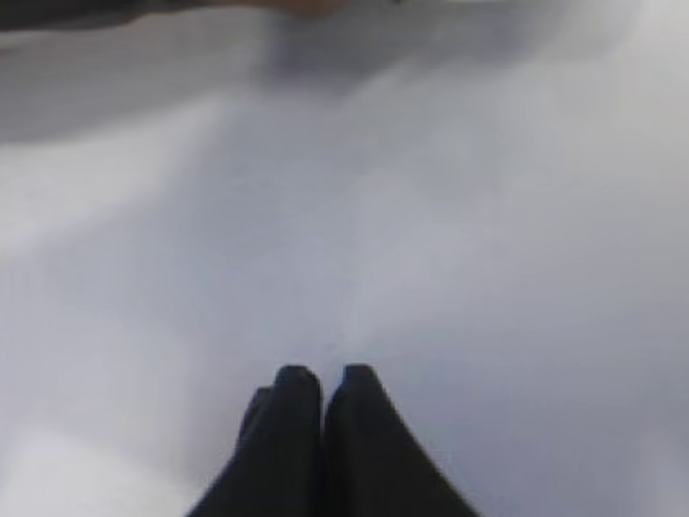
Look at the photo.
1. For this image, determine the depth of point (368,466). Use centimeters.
8.9
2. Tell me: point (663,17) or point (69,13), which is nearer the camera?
point (69,13)
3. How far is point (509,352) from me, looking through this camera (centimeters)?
13.8
